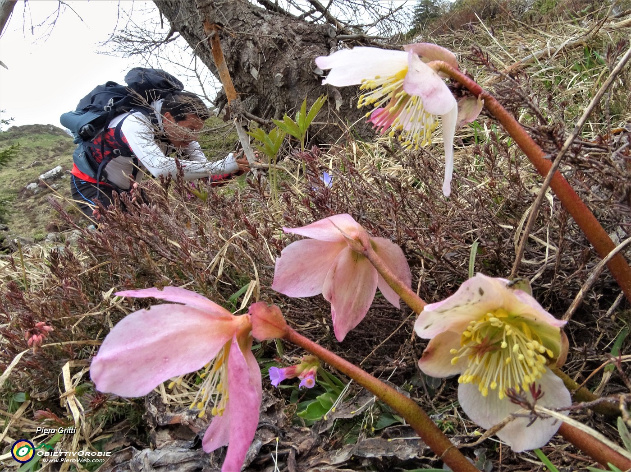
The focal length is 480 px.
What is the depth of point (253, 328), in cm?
68.6
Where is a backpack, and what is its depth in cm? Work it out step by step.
Pixel: (110, 108)
Edge pixels: (73, 160), (160, 69)
Size in the image = √((160 − 73)² + (160 − 69)²) = 126 px
True size ≈ 62.4 cm
Distance = focal length × true size / size in the image = 480 × 62.4 / 126 = 237.7 cm
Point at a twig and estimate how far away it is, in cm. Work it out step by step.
Pixel: (228, 84)
Edge pixels: (206, 20), (252, 164)
Size in the image = √((252 − 206)² + (164 − 20)²) = 151 px
True size ≈ 52.7 cm
Distance = focal length × true size / size in the image = 480 × 52.7 / 151 = 167.5 cm
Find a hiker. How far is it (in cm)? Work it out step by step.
Pixel: (149, 150)
Edge pixels: (70, 180), (209, 115)
Size in the image = √((209 − 70)² + (180 − 115)²) = 153 px
True size ≈ 69.4 cm
Distance = focal length × true size / size in the image = 480 × 69.4 / 153 = 217.7 cm
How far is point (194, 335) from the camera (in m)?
0.677
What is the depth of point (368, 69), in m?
0.739
